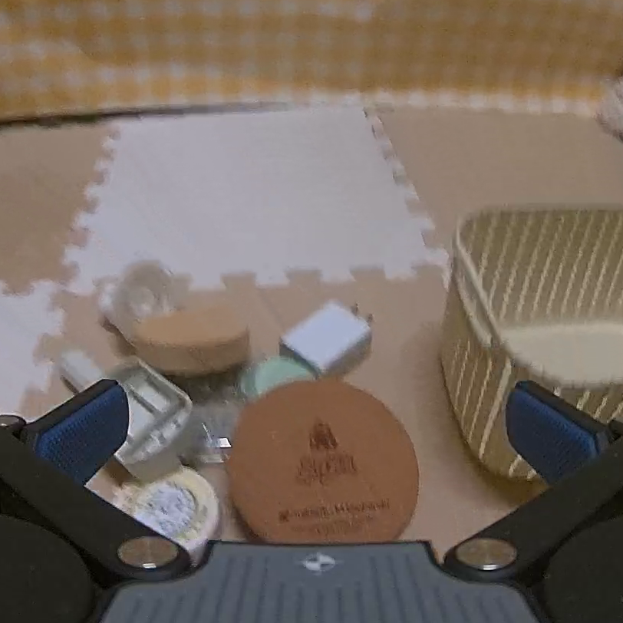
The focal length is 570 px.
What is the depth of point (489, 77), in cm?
64.6
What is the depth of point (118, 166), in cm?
52.2
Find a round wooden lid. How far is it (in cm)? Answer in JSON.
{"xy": [320, 459], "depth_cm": 26.3}
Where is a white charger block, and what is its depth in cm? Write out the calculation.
Pixel: (333, 337)
Edge pixels: (310, 316), (347, 368)
Size in pixels = √((347 − 310)² + (368 − 316)²) = 64 px
Real size ≈ 3.8 cm
Distance from the camera = focal length × real size / size in pixels = 570 × 3.8 / 64 = 33.8 cm
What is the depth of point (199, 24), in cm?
55.1
